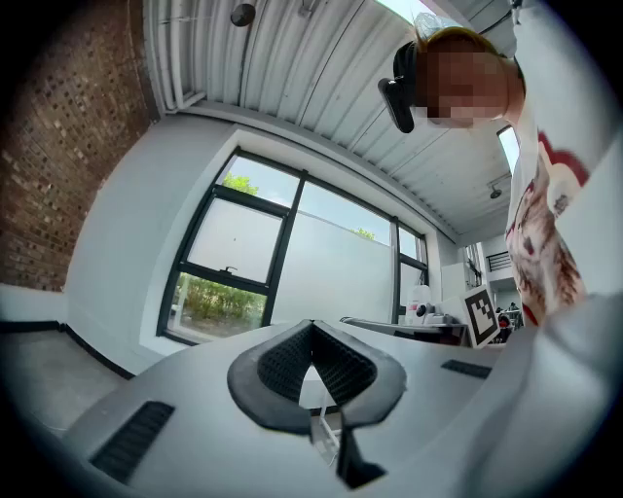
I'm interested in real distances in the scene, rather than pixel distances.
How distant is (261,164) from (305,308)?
187.5 cm

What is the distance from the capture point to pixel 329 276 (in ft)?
5.595

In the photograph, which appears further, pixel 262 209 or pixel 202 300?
pixel 262 209

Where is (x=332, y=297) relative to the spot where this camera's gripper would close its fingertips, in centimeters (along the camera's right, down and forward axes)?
(20.1, 52.6, 153.6)

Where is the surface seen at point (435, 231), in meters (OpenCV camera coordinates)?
(2.542, -0.323, 2.567)

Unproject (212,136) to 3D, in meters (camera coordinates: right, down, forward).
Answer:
(-1.125, -1.229, 1.203)

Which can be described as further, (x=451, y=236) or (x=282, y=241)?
(x=451, y=236)

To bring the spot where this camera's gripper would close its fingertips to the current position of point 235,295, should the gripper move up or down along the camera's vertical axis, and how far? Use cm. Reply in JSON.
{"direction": "down", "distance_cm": 40.3}

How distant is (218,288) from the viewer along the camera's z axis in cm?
121.8

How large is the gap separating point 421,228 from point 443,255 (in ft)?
2.459

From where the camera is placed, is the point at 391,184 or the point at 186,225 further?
the point at 391,184

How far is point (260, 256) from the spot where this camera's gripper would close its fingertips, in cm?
142.6

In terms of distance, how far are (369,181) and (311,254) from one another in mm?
1376

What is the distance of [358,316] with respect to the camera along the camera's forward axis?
1711 mm

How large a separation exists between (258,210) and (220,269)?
0.737m

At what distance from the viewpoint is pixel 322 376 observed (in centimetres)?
8.4

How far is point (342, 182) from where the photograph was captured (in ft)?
6.576

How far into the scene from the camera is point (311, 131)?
5.335 feet

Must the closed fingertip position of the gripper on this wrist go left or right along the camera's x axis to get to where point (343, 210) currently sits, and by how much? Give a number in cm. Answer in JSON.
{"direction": "right", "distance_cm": 41.4}

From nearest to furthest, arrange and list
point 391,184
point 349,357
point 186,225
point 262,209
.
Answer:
point 349,357, point 186,225, point 262,209, point 391,184

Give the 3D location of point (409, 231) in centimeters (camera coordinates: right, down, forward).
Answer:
(193.5, -33.4, 268.8)

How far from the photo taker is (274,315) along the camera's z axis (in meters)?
1.340

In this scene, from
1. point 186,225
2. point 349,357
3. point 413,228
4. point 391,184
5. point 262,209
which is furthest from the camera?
point 413,228

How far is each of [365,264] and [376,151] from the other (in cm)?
159.2

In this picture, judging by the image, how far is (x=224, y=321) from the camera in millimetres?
1158

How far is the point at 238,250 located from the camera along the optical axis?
1.350 metres

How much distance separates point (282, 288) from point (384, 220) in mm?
2063
